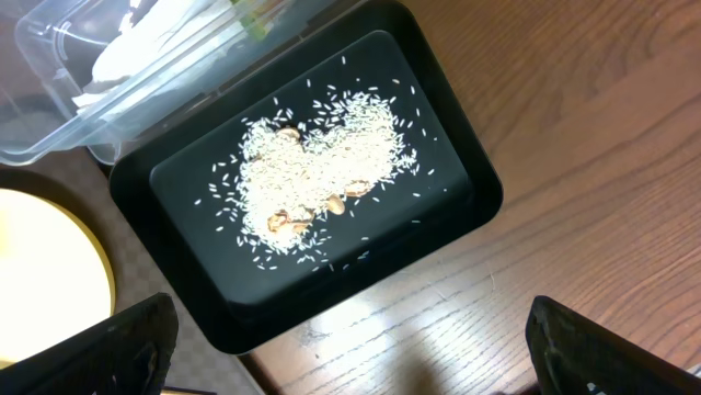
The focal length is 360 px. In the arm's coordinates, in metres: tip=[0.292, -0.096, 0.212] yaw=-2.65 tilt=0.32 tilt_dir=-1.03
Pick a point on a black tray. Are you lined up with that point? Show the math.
Black tray: at (246, 302)
Where the gripper would land: (352, 208)
Error right in the picture ≈ -0.098 m
Error up in the picture ≈ -0.090 m
Picture right, in the arm's axes = (cos(yaw), sin(yaw)) = (cos(-2.65), sin(-2.65)) = (-0.882, -0.472)
Picture up, in the arm's axes = (-sin(yaw), cos(yaw)) = (0.472, -0.882)
Move = error right * picture right + error up * picture up = -0.098 * (-0.882, -0.472) + (-0.090) * (0.472, -0.882) = (0.044, 0.126) m
Goal = tip + move = (0.292, -0.096) + (0.044, 0.126) = (0.336, 0.030) m
Distance to move = sqrt(0.044^2 + 0.126^2) = 0.133 m
Lined up (within 0.02 m)? 0.133 >= 0.02, so no
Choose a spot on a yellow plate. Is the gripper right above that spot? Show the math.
Yellow plate: at (57, 280)
Where the gripper would land: (352, 208)
Error right in the picture ≈ -0.277 m
Error up in the picture ≈ -0.071 m
Picture right, in the arm's axes = (cos(yaw), sin(yaw)) = (cos(-2.65), sin(-2.65)) = (-0.882, -0.472)
Picture up, in the arm's axes = (-sin(yaw), cos(yaw)) = (0.472, -0.882)
Move = error right * picture right + error up * picture up = -0.277 * (-0.882, -0.472) + (-0.071) * (0.472, -0.882) = (0.211, 0.193) m
Goal = tip + move = (0.292, -0.096) + (0.211, 0.193) = (0.503, 0.097) m
Distance to move = sqrt(0.211^2 + 0.193^2) = 0.286 m
Lined up (within 0.02 m)? 0.286 >= 0.02, so no
